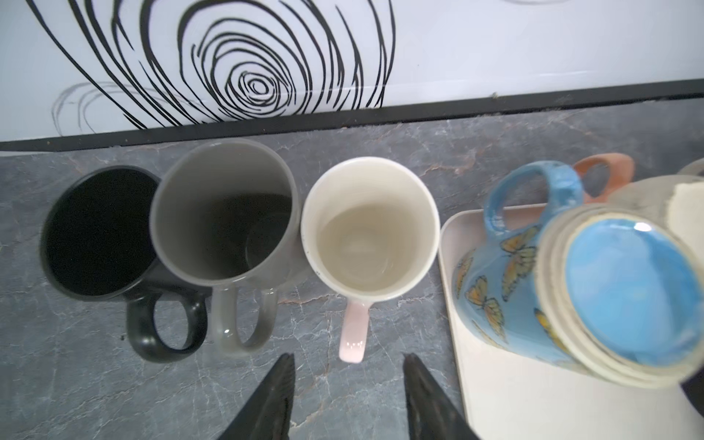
Q: Suppose a check flags an error unless the orange mug seen at (x=619, y=162) sits right of the gripper from the camera's view. Would the check pass?
A: Yes
Q: To turn away from the tray seen at (x=526, y=399), should the wrist camera pan left or right?
A: Left
Q: Does the left side of the frame lie nearer to the orange mug seen at (x=619, y=162) than the right side does?
A: No
